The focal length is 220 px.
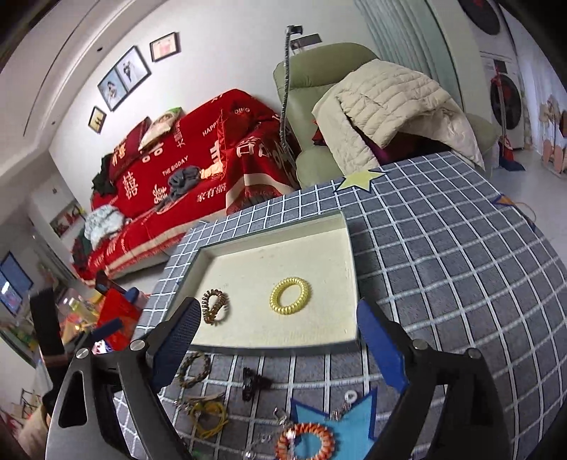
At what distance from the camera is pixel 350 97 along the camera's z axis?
1.924ft

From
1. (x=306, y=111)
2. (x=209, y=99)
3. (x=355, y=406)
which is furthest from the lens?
(x=209, y=99)

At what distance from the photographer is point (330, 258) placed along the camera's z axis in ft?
1.016

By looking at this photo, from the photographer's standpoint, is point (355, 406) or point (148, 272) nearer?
point (355, 406)

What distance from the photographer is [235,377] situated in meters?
0.226

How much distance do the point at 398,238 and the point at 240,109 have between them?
1.517 metres

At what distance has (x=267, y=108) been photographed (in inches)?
55.52

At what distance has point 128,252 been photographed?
145.8cm

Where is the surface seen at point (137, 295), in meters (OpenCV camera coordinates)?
(-0.473, 0.182, 0.611)

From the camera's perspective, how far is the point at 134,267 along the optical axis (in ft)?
5.268

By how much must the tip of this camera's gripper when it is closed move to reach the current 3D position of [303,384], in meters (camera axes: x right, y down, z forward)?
(0.026, 0.112, 0.062)

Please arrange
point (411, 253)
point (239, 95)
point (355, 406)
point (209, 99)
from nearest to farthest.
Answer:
point (355, 406), point (411, 253), point (239, 95), point (209, 99)

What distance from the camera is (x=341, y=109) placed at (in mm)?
625

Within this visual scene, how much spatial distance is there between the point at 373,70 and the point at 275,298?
843 millimetres

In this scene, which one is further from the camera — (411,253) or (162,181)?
(162,181)

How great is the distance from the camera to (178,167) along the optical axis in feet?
5.276

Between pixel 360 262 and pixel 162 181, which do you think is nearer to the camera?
pixel 360 262

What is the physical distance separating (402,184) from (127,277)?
2.353m

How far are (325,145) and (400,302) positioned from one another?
2.777 ft

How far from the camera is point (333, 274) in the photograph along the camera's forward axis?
285 mm

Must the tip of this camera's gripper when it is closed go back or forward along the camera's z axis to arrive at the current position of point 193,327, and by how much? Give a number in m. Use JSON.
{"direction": "back", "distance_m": 0.031}

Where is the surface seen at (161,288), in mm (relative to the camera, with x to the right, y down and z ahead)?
(-265, 107, 441)

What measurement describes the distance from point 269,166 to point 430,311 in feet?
2.929

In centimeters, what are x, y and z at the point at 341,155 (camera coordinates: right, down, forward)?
(21.0, -28.6, 65.6)

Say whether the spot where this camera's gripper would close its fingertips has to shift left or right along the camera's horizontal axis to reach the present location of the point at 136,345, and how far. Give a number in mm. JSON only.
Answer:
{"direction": "left", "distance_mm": 57}

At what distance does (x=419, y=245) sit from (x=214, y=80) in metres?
1.925

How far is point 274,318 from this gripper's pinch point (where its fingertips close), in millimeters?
154
